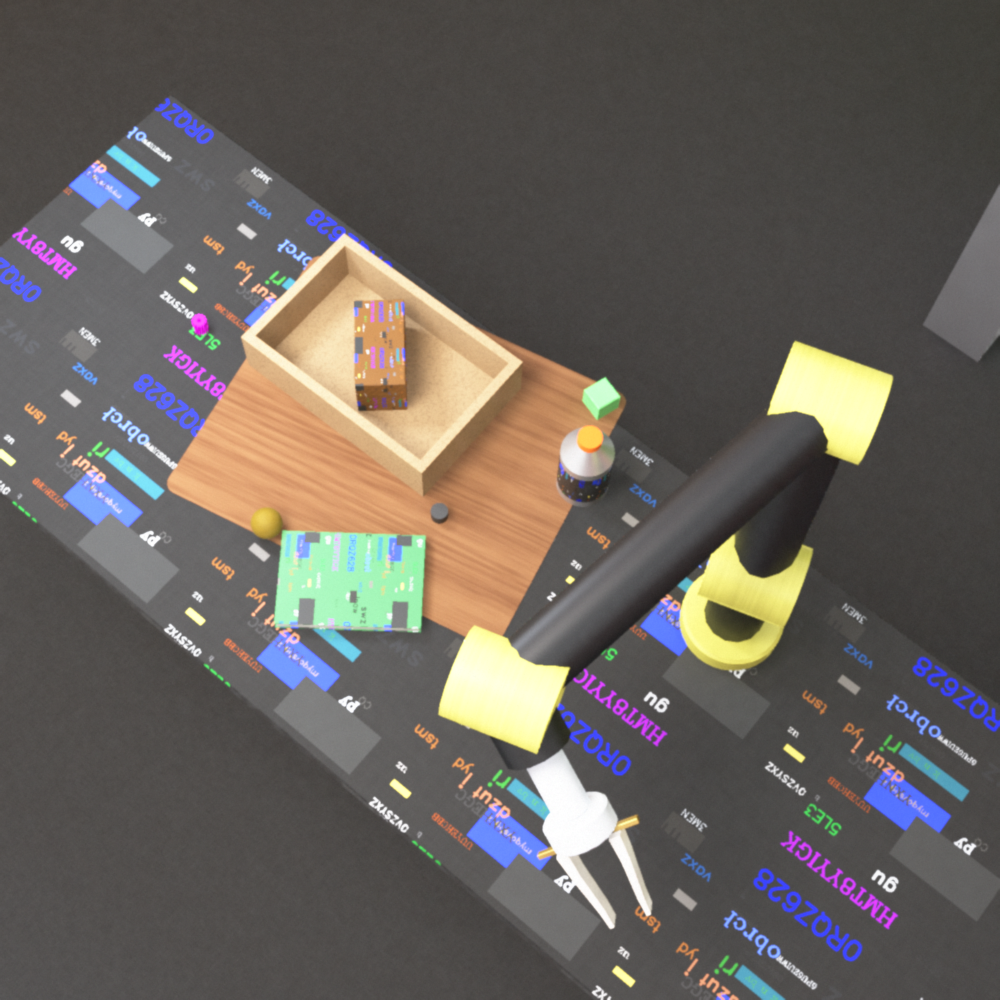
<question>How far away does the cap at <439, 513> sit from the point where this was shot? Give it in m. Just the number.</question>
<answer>1.97</answer>
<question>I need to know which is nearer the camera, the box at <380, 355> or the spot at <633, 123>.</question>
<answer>box at <380, 355></answer>
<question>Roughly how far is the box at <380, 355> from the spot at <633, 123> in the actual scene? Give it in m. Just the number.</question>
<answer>1.48</answer>
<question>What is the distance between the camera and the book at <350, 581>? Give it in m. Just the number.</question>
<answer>1.93</answer>
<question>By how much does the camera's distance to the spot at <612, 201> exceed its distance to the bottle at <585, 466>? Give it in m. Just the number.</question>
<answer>1.30</answer>
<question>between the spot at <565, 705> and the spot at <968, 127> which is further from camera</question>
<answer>spot at <968, 127></answer>
